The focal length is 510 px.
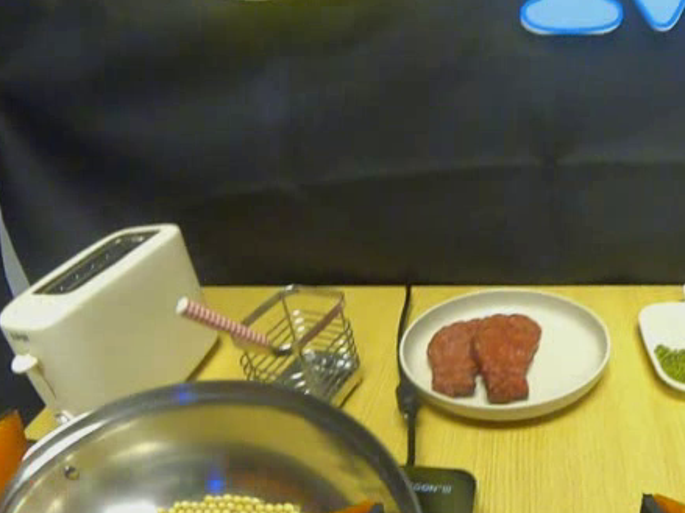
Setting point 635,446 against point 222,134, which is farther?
point 222,134

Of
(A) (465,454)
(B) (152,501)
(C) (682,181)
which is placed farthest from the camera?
(C) (682,181)

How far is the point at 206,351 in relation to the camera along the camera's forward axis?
564 millimetres

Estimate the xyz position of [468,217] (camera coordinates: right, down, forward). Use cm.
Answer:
(15.4, -5.6, 60.4)

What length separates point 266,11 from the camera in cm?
56.8

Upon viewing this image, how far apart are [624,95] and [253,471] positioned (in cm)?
55.2

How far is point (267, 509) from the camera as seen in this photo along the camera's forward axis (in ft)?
0.938

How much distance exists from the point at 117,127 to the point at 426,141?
0.481m

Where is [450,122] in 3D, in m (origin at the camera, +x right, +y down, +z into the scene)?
(0.118, -0.181, 0.563)

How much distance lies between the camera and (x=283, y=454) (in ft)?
0.982

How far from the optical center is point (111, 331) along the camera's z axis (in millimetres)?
435

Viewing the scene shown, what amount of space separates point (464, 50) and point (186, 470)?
0.538m

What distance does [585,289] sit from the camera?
0.561m

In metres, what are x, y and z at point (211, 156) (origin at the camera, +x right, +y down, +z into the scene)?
(-0.195, -0.160, 0.692)

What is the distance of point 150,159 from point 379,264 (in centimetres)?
39.9

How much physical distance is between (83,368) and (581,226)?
571mm

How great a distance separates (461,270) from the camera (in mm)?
639

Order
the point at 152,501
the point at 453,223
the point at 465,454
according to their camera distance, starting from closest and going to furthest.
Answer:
1. the point at 152,501
2. the point at 465,454
3. the point at 453,223

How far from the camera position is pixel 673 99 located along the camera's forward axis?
451mm

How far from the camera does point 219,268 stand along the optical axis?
778 mm

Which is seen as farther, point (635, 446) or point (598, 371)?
point (598, 371)

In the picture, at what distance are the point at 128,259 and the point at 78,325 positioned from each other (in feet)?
0.305

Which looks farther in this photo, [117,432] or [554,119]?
[554,119]
